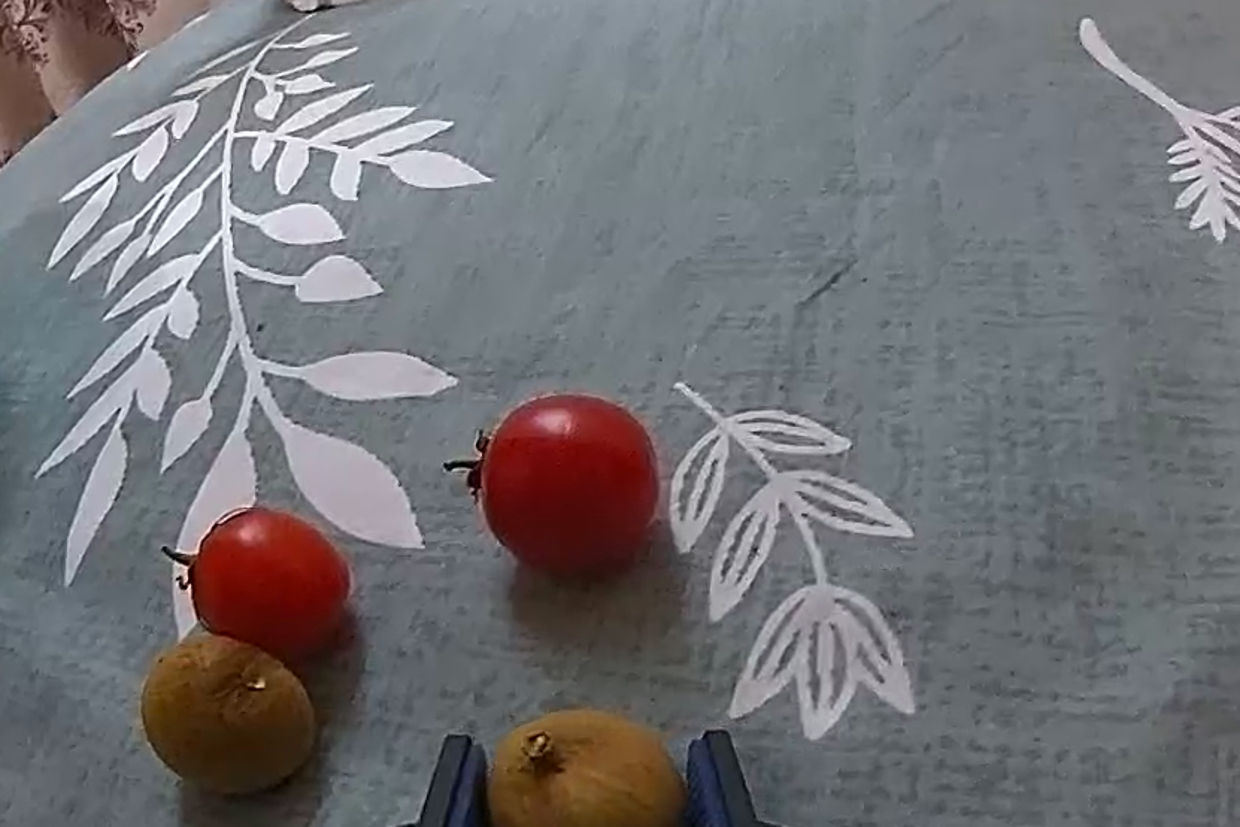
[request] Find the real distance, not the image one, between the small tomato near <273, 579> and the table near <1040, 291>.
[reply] The vector from the small tomato near <273, 579> to the table has a length of 15.7 cm.
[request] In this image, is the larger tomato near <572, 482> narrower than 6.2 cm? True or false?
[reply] true
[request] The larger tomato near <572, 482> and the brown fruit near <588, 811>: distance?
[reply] The distance of the larger tomato near <572, 482> from the brown fruit is about 5.3 cm.
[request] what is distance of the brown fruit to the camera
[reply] Looking through the camera, the brown fruit is about 10.5 cm away.
